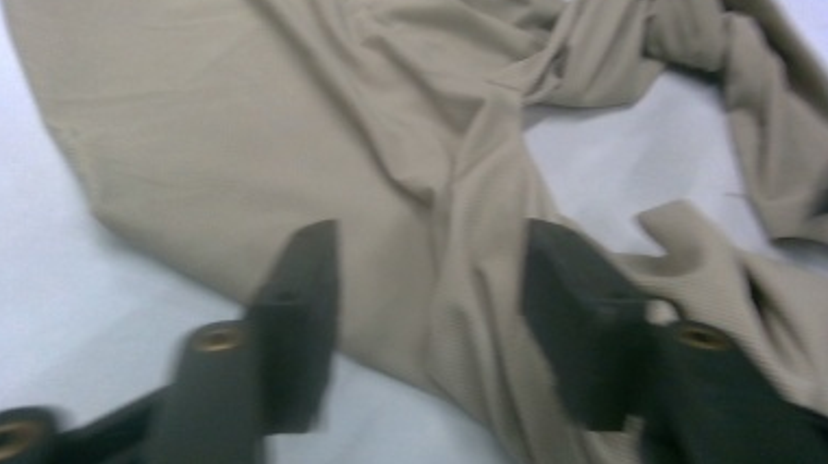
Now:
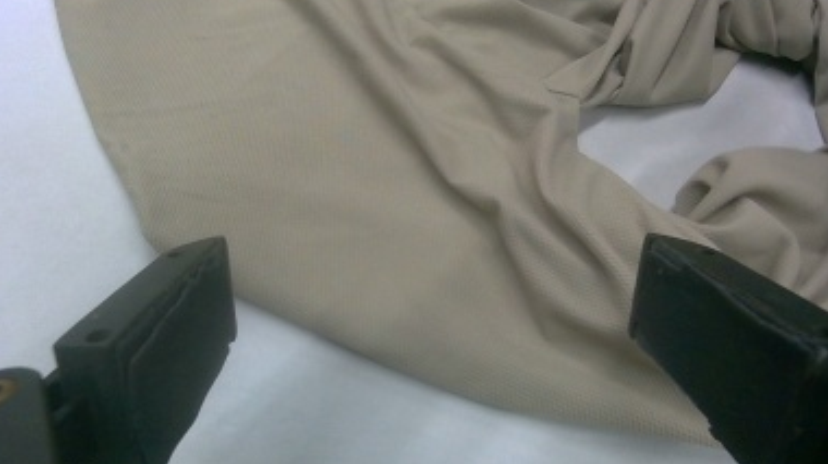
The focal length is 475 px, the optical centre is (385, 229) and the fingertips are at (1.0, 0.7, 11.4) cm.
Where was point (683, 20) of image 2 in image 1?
[614, 30]
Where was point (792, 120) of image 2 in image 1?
[707, 125]
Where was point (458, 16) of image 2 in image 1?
[409, 17]
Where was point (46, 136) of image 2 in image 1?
out of view
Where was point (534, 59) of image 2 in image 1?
[479, 60]
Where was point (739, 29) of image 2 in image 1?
[663, 41]
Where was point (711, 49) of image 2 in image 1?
[638, 57]
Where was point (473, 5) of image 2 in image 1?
[423, 7]
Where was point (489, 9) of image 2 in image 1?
[437, 12]
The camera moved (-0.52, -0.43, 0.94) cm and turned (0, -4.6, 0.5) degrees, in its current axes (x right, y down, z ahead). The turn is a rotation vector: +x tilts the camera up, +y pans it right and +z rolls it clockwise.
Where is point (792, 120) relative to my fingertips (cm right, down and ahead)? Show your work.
Same point in image 1: (707, 125)
Lens distortion: small
With the camera's turn undone = (707, 125) rotated by (0, 4.6, -0.5) degrees = (765, 116)
Disparity in x = 765 - 792 = -27 px
Pixels from centre = 765 - 385 = 380 px
Depth = (focal length * move right - pixels from centre * move ahead) / disparity = (475 * (-0.52) - 380 * 0.94) / (-27) = (-247 - 357.2) / (-27) = -604.2 / (-27) = 22.4 cm
Right of the camera ~ 19.4 cm
Down from the camera ~ -5.2 cm
Offset = (right, down, depth) - fingertips = (19.4, -5.2, 22.4) - (1.0, 0.7, 11.4) = (18.4, -5.9, 11.0) cm
Between the fingers? no
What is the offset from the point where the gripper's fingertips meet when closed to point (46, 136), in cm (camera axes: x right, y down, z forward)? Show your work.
Same point in image 1: out of view, so can't triangulate
Depth ~ 16.9 cm
Right of the camera ~ -12.2 cm
Down from the camera ~ -3.4 cm
Offset = (right, down, depth) - fingertips = (-12.2, -3.4, 16.9) - (1.0, 0.7, 11.4) = (-13.2, -4.1, 5.5) cm
Between the fingers? no
